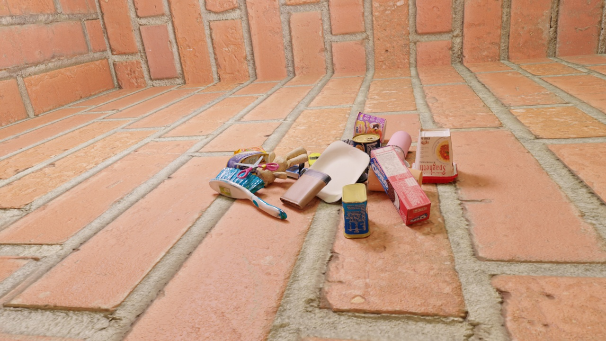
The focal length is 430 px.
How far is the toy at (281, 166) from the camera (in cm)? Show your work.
Opposite edges: (264, 186), (306, 150)
Actual size ≈ 15.4 cm
Size in the image = √((306 − 264)² + (186 − 150)²) = 55 px
Depth = focal length × actual size ÷ size in the image = 430 × 15.4 ÷ 55 = 120.4 cm
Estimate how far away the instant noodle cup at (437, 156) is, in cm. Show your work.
Opposite edges: (434, 128), (434, 183)
Actual size ≈ 14.2 cm
Size in the image = 183 − 128 = 55 px
Depth = focal length × actual size ÷ size in the image = 430 × 14.2 ÷ 55 = 111.0 cm
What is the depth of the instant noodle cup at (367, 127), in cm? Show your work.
Opposite edges: (354, 123), (385, 131)
Actual size ≈ 10.5 cm
Size in the image = √((385 − 354)² + (131 − 123)²) = 32 px
Depth = focal length × actual size ÷ size in the image = 430 × 10.5 ÷ 32 = 141.1 cm
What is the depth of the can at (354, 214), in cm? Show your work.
Opposite edges: (352, 183), (357, 238)
Actual size ≈ 11.6 cm
Size in the image = √((357 − 352)² + (238 − 183)²) = 55 px
Depth = focal length × actual size ÷ size in the image = 430 × 11.6 ÷ 55 = 90.7 cm
